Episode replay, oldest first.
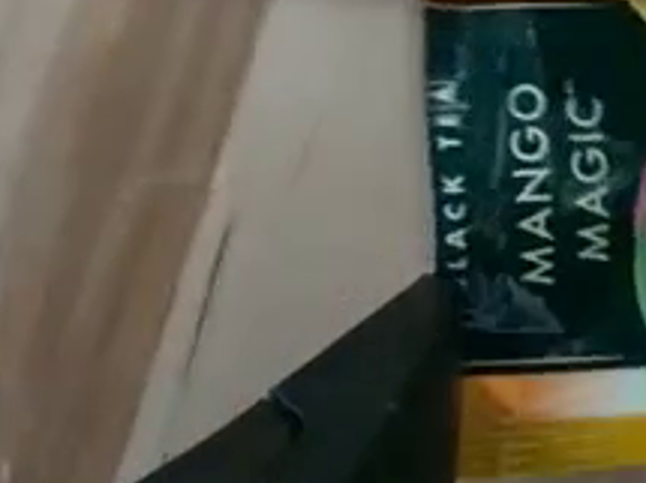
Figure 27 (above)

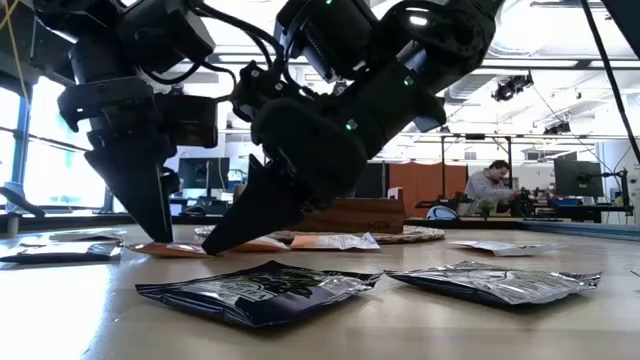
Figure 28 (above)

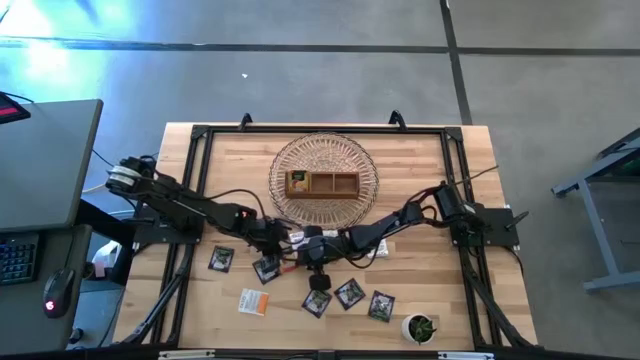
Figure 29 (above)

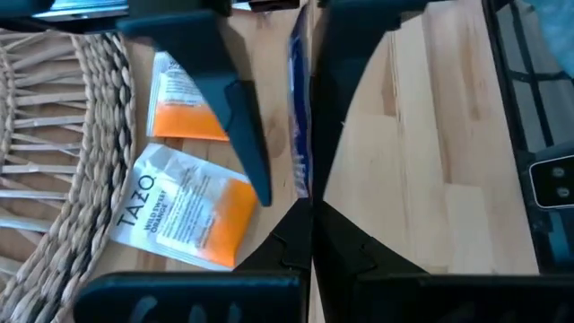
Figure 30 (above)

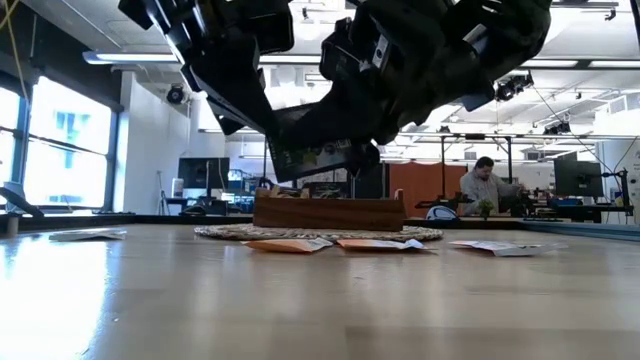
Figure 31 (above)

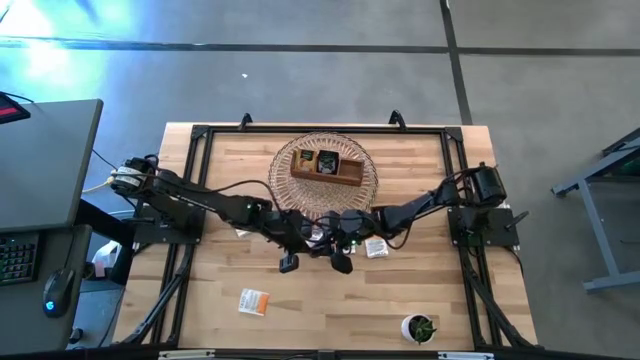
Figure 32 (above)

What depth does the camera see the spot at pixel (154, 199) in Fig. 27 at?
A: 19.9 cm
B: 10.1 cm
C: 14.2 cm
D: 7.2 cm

B

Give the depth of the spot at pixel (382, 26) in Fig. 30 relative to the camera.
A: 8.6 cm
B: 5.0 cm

A

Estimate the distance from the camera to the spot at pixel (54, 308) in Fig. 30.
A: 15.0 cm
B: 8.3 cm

A

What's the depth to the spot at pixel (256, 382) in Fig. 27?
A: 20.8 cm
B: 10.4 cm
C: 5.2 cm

B

